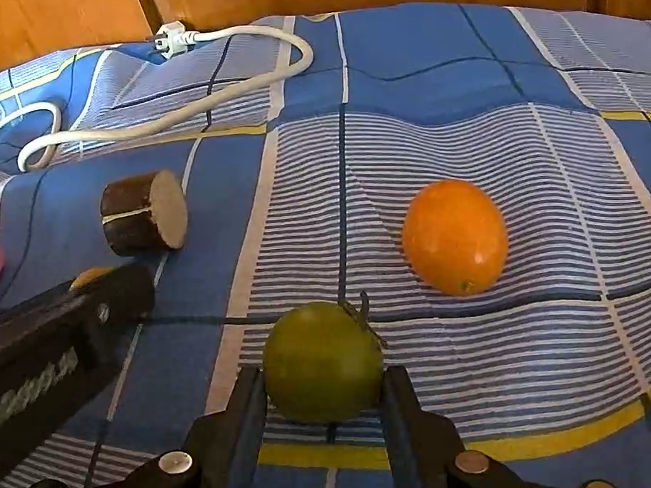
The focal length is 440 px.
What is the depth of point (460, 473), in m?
0.07
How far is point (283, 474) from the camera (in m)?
0.11
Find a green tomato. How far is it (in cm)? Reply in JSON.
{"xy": [323, 371], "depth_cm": 10.4}
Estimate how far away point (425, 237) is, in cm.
13.2
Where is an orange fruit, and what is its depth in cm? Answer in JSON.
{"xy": [455, 236], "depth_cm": 12.7}
